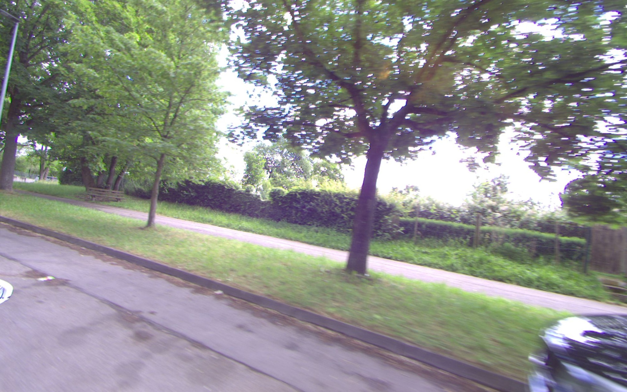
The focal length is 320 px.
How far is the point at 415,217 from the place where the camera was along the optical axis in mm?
16238

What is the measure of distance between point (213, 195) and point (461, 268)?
15.4 metres

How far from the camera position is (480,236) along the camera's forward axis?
1199cm

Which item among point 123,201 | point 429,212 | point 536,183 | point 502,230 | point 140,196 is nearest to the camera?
point 536,183

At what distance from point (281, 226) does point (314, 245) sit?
10.2 ft

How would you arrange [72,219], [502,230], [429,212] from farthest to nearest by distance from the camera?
1. [429,212]
2. [502,230]
3. [72,219]

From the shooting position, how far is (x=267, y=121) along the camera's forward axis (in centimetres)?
733

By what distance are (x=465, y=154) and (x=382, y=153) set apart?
3.71 m

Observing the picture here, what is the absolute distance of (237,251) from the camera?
798cm

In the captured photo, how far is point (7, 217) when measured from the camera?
864 centimetres

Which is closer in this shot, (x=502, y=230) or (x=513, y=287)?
(x=513, y=287)

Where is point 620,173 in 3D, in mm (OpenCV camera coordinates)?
(5659, -552, 5966)

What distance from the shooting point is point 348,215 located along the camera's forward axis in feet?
49.5

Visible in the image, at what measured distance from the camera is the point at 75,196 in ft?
74.9

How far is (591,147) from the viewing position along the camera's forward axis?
597 centimetres

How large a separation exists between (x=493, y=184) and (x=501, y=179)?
0.50 metres

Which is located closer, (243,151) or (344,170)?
(243,151)

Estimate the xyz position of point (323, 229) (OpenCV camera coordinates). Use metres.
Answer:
(0.40, 1.13, 15.48)

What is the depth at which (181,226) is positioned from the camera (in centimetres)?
1387

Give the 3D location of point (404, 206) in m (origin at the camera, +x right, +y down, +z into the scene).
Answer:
(4.50, 0.11, 16.25)

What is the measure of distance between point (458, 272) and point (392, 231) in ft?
11.4

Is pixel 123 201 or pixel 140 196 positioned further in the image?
pixel 140 196

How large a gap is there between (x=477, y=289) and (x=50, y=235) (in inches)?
415
